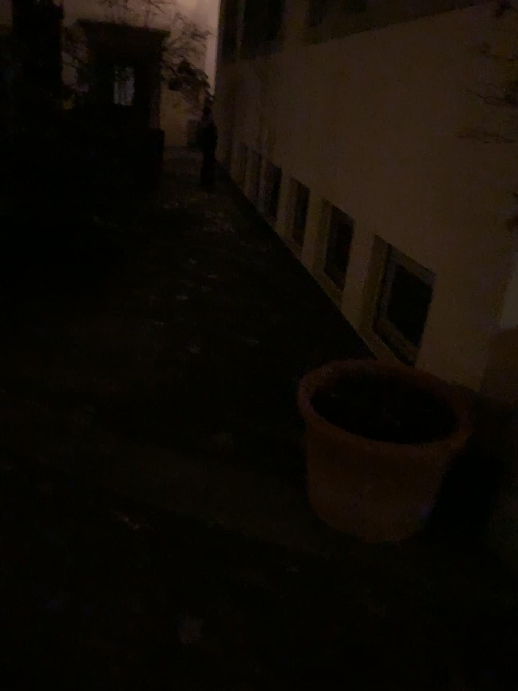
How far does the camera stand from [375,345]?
129 inches

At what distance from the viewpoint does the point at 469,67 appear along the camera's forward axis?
2.20m

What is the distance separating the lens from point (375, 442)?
175 centimetres

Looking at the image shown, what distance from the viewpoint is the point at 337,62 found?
4020 mm

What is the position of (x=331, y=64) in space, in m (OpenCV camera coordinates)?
(0.53, -1.96, 4.12)

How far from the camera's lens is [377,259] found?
11.0 feet

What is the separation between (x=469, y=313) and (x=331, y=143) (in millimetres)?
2192

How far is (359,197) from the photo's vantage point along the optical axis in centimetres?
337

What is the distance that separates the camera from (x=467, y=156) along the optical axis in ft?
7.31

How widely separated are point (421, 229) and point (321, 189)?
1.57m

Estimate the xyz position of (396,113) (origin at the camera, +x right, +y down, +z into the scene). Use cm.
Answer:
(70, -114, 290)

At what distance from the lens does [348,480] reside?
5.95 ft

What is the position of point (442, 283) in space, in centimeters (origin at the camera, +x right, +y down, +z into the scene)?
(77, -23, 240)

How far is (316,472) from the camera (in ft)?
6.40
